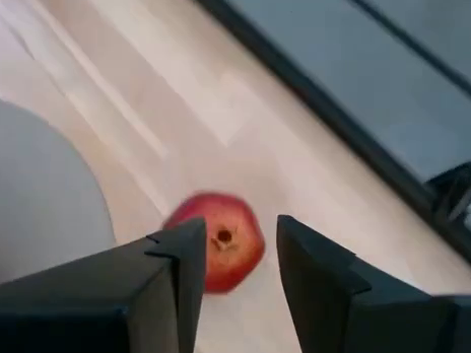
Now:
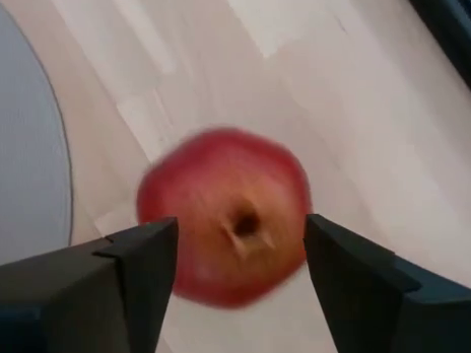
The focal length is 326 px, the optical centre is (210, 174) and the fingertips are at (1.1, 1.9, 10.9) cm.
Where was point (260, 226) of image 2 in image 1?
[232, 238]
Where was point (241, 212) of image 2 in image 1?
[220, 231]
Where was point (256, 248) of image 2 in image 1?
[231, 250]
